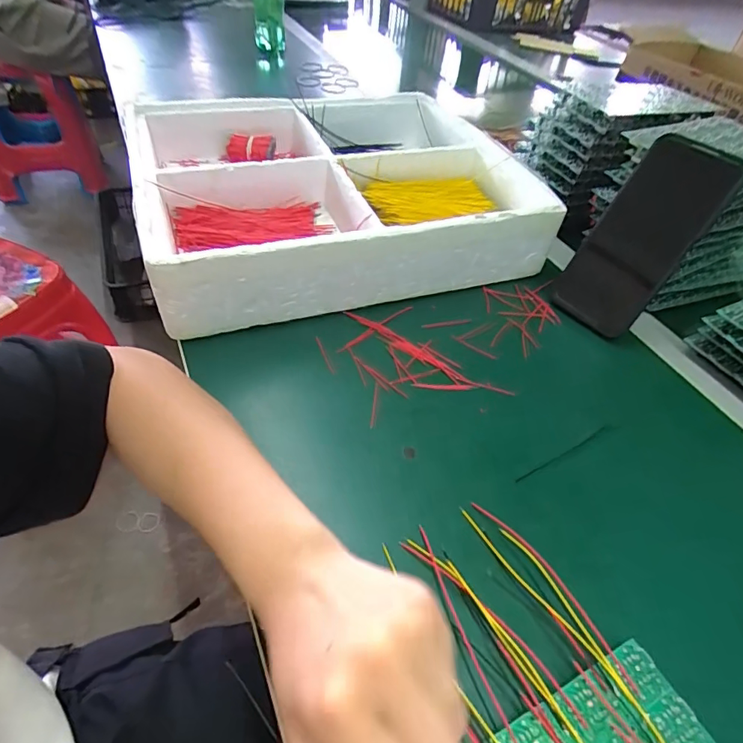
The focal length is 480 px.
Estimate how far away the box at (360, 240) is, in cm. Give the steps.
Edges: (144, 270), (561, 202)
True size ≈ 45.4 cm
Apparent size = √((561 − 144)² + (270 − 202)²) = 423 px
Depth = focal length × true size ÷ apparent size = 480 × 45.4 ÷ 423 = 51.5 cm
